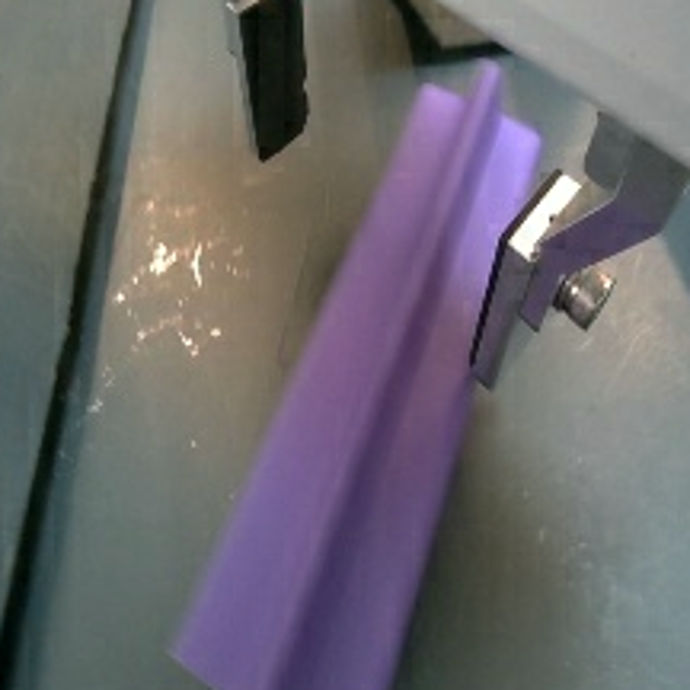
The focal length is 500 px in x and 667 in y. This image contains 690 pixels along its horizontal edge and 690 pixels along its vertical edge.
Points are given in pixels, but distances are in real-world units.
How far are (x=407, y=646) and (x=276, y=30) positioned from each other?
0.127 meters

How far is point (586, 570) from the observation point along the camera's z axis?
132 millimetres

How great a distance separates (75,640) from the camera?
0.445 ft

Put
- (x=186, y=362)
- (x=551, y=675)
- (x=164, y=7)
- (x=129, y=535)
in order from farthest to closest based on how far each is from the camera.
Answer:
(x=164, y=7)
(x=186, y=362)
(x=129, y=535)
(x=551, y=675)

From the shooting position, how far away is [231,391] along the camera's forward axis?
16.3 cm

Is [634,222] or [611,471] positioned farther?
[611,471]

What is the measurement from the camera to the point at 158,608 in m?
0.137

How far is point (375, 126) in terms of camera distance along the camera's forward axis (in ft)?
0.688

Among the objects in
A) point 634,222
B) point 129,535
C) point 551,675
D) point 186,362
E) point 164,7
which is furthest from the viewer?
point 164,7

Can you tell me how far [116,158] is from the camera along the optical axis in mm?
215

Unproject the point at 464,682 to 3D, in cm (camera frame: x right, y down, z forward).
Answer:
(3.0, 6.3, 12.4)

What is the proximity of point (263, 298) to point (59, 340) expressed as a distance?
2.66 inches

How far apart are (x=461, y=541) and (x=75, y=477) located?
0.385ft

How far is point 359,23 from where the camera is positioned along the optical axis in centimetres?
24.1

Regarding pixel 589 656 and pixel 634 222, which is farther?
pixel 589 656

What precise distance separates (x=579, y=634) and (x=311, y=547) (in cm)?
7.1

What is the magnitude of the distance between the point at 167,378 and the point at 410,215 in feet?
0.293

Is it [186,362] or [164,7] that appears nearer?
[186,362]

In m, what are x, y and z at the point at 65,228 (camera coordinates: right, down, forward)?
(-0.101, -0.032, 0.180)

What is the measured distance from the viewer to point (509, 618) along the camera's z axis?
12.9cm

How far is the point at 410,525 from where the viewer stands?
120mm

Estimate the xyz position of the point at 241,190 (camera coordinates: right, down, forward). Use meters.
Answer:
(-0.042, -0.047, 0.200)

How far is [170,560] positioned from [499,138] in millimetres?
139
